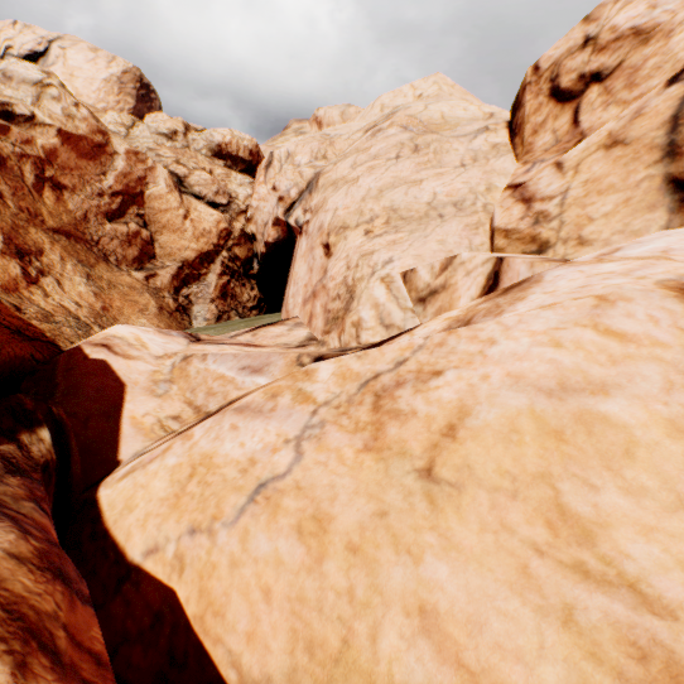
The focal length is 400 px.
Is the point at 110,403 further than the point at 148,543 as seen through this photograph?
Yes

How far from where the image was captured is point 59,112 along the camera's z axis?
14605 mm

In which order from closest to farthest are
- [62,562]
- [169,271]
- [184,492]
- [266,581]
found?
[62,562]
[266,581]
[184,492]
[169,271]

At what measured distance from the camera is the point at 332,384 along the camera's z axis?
6.09 m

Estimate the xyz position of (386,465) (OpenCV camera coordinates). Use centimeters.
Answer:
(48, 132, 438)

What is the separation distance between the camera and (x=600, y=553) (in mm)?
3154

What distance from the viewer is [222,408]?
24.0ft

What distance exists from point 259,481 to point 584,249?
7.20 m

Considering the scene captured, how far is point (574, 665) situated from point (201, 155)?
80.1 ft

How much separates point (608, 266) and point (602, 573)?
4.08 meters

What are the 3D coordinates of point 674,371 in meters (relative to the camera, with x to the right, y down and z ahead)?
(3.09, 0.27, 3.80)

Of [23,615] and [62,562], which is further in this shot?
[62,562]

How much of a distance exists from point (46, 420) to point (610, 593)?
6353 mm

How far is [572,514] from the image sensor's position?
3.39 m

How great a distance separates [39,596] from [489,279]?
743cm

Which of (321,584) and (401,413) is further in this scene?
(401,413)

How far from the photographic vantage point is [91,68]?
7870 centimetres

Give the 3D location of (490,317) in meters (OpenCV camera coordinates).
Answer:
(2.14, -0.36, 5.85)

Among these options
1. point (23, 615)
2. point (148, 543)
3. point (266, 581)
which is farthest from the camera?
point (148, 543)

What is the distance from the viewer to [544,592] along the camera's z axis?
3.10 m

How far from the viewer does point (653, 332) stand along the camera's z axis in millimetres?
4086

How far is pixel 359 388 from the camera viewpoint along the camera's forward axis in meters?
5.67

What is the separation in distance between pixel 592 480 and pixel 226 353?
26.6 feet
